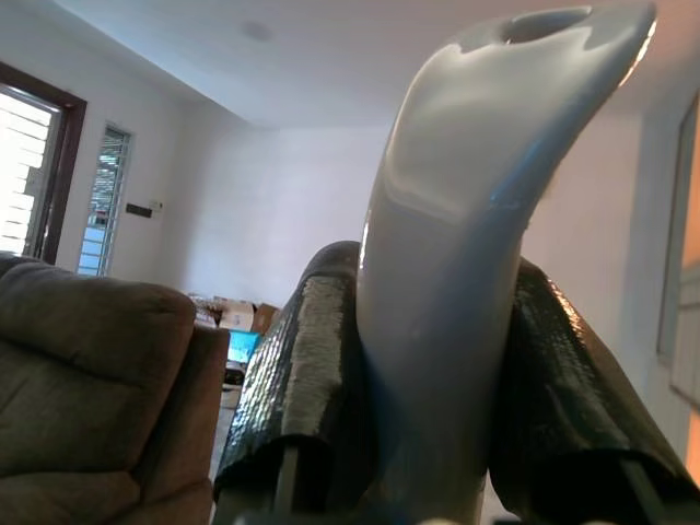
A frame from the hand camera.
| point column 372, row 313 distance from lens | 2.4 inches. |
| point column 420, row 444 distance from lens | 2.5 inches. |
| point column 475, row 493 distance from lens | 2.7 inches. |
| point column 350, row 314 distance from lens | 2.5 inches. |
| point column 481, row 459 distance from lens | 2.6 inches. |
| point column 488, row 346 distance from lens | 2.3 inches. |
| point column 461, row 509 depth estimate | 2.6 inches. |
